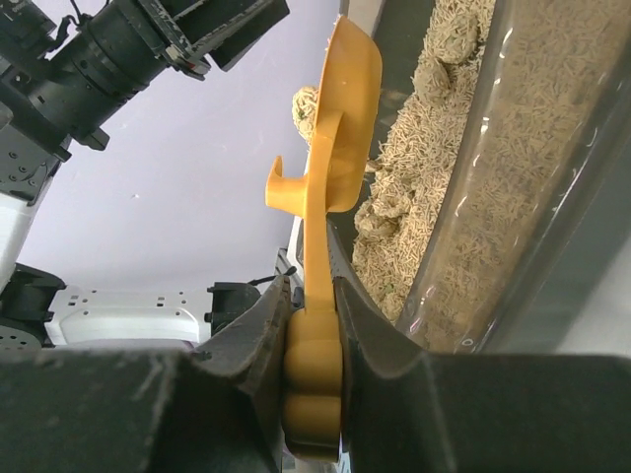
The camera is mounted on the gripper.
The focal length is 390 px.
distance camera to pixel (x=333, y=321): 11 centimeters.
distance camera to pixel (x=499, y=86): 15 centimeters.
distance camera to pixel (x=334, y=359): 10 centimeters.
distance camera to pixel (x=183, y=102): 74 centimeters.
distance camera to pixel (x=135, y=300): 50 centimeters.
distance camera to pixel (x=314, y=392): 10 centimeters.
